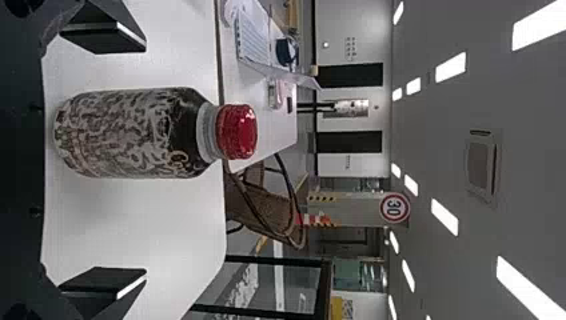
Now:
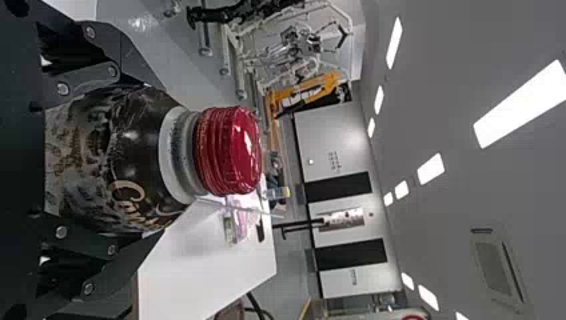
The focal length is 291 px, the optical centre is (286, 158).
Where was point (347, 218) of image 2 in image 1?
[352, 107]
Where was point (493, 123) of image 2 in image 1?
[533, 25]
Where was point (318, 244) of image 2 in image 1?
[320, 129]
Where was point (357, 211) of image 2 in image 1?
[363, 102]
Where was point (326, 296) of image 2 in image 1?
[320, 174]
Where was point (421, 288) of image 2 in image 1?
[406, 177]
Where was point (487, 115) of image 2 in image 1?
[534, 14]
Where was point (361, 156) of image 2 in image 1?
[379, 46]
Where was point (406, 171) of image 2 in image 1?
[424, 67]
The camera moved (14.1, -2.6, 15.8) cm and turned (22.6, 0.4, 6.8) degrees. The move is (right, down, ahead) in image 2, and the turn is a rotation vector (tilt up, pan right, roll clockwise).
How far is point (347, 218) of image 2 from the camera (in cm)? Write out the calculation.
In image 1: (352, 107)
Lens distortion: small
With the camera's turn undone = (352, 107) rotated by (-22.6, -0.4, -6.8) degrees = (351, 216)
Shift in x = 351 - 347 = 4 px, too small to triangulate
Depth by eye ≈ 769.3 cm
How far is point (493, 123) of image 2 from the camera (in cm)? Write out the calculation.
In image 1: (533, 25)
Lens distortion: small
With the camera's turn undone = (533, 25) rotated by (-22.6, -0.4, -6.8) degrees = (495, 124)
Shift in x = 495 - 493 = 2 px, too small to triangulate
Depth by eye ≈ 260.4 cm
